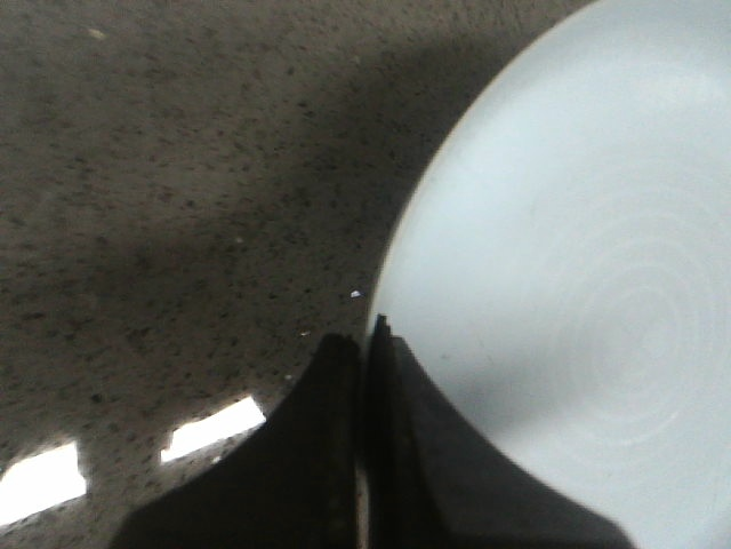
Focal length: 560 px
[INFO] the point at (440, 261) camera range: 15 centimeters
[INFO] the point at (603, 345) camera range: 17 centimeters
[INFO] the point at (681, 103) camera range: 16 centimeters
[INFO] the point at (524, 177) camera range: 15 centimeters
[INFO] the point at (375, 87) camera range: 23 centimeters
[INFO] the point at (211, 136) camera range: 21 centimeters
